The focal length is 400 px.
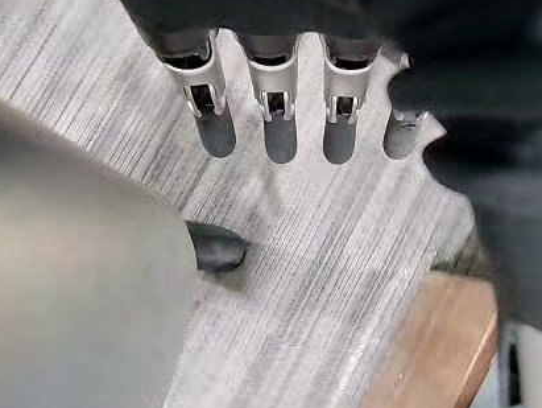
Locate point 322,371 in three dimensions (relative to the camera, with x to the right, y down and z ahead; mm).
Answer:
(80, 259, 599)

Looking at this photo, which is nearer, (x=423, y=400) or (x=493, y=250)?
(x=493, y=250)

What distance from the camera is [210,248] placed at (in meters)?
0.505

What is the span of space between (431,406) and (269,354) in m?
0.238

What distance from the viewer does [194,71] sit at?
133 mm

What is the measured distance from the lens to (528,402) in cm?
6.3

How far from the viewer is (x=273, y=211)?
0.595 meters

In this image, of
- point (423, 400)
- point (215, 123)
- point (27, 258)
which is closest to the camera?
point (27, 258)

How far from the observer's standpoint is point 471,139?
0.191 ft

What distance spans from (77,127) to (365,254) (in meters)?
0.442

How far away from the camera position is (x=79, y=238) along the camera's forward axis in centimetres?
12.7

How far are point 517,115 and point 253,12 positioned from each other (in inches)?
2.31

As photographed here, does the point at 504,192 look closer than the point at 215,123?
Yes

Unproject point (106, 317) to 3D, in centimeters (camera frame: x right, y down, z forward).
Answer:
(-5.3, 3.7, 13.7)

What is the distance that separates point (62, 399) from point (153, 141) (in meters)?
0.490

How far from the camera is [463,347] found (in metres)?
0.487

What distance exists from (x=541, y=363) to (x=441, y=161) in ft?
0.123

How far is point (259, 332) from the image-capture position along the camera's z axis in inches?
23.28

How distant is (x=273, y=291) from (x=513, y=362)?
539 millimetres

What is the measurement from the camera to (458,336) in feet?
1.664

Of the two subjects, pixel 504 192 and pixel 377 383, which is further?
pixel 377 383

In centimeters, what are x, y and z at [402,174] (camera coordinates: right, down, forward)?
(21.0, -4.5, 61.5)

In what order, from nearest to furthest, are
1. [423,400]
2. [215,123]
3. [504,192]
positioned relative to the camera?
[504,192], [215,123], [423,400]
